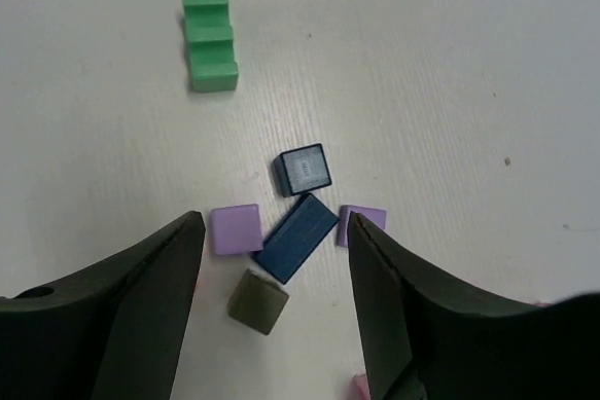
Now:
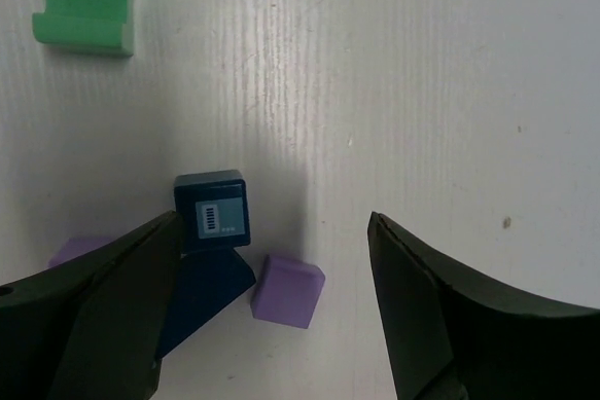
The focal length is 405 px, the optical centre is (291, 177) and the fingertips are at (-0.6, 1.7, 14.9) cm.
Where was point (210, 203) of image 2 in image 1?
[303, 159]
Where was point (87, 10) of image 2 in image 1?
[215, 61]
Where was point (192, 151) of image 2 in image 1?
[280, 142]
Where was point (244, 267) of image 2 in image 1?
[329, 209]
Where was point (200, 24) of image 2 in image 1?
[272, 63]
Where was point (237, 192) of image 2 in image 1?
[318, 151]
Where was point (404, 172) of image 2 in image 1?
[422, 135]
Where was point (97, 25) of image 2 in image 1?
[220, 66]
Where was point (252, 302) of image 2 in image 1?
[338, 238]
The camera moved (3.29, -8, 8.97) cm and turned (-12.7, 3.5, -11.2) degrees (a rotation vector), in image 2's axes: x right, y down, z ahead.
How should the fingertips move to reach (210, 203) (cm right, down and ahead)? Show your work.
In image 1: (303, 159)
Lens distortion: small
Without the rotation = (303, 159) rotated by (12.7, -3.5, 11.2) degrees = (291, 68)
Parallax in y = 68 − 203 = -135 px
Pixels from centre = 68 − 177 = -109 px
Depth = (focal length × move down − pixels from centre × move ahead) / parallax = (405 × (-8) − (-109) × 8.97) / (-135) = (-3240 − (-977.73)) / (-135) = -2262.27 / (-135) = 16.8 cm
Right of the camera = (x − centre x) × depth / focal length = (210 − 291) × 16.8 / 405 = -3.4 cm
Down from the camera = (y − centre y) × depth / focal length = (203 − 177) × 16.8 / 405 = 1.1 cm
Offset = (right, down, depth) − fingertips = (-3.4, 1.1, 16.8) − (-0.6, 1.7, 14.9) = (-2.8, -0.6, 1.9) cm
Would the fingertips close on that exact spot? no
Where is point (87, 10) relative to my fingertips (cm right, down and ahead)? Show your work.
In image 1: (215, 61)
Lens distortion: small
Without the rotation = (215, 61) rotated by (12.7, -3.5, 11.2) degrees = (216, -64)
Parallax in x = 216 − 87 = 129 px
Pixels from centre = 216 − 291 = -75 px
Depth = (focal length × move right − pixels from centre × move ahead) / parallax = (405 × 3.29 − (-75) × 8.97) / 129 = (1332.45 − (-672.75)) / 129 = 2005.2 / 129 = 15.5 cm
Right of the camera = (x − centre x) × depth / focal length = (87 − 291) × 15.5 / 405 = -7.8 cm
Down from the camera = (y − centre y) × depth / focal length = (10 − 177) × 15.5 / 405 = -6.4 cm
Offset = (right, down, depth) − fingertips = (-7.8, -6.4, 15.5) − (-0.6, 1.7, 14.9) = (-7.2, -8.1, 0.6) cm
Would the fingertips close on that exact spot? no
